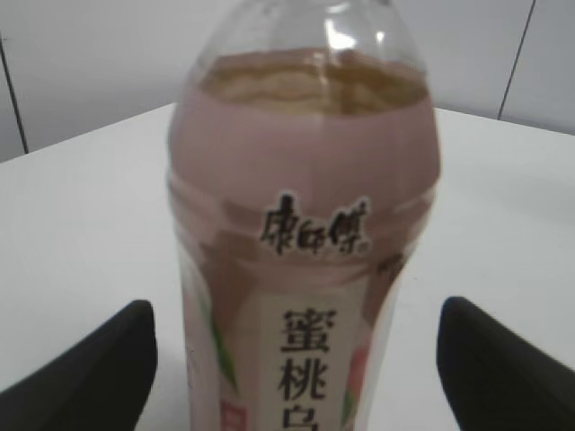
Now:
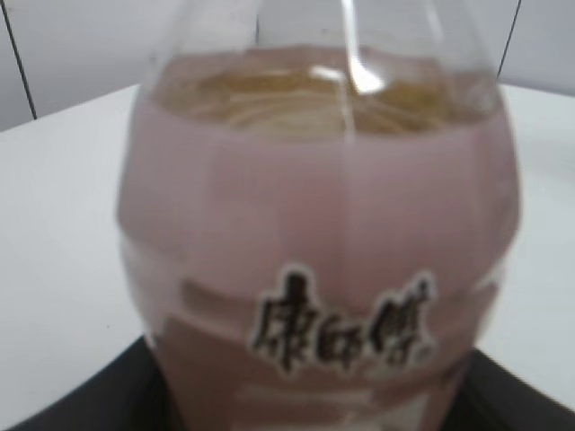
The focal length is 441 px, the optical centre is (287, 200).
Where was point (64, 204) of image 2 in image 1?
[50, 247]
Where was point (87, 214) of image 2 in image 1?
[75, 259]
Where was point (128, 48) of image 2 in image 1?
[125, 80]
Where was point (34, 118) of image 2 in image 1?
[25, 151]
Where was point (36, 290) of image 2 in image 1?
[14, 348]
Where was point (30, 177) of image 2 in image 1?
[17, 217]
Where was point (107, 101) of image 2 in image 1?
[102, 134]
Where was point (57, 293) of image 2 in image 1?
[37, 352]
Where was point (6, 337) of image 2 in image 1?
out of view
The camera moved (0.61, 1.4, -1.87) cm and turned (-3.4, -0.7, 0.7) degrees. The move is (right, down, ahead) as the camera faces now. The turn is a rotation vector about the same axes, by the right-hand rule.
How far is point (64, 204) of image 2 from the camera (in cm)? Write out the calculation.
Same point in image 1: (50, 247)
Lens distortion: small
With the camera's turn undone = (50, 247) rotated by (3.4, 0.7, -0.7) degrees = (58, 223)
Disparity in y = 223 - 204 = 19 px
Pixels from centre = 223 - 200 = 23 px
Depth = (focal length * move down - pixels from centre * move ahead) / disparity = (441 * 1.4 - 23 * (-1.87)) / 19 = (617.4 - (-43.01)) / 19 = 660.41 / 19 = 34.8 cm
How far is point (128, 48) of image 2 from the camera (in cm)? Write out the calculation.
Same point in image 1: (125, 80)
Lens distortion: small
With the camera's turn undone = (125, 80) rotated by (3.4, 0.7, -0.7) degrees = (127, 54)
Disparity in y = 54 - 48 = 6 px, too small to triangulate
Depth ~ 59.5 cm
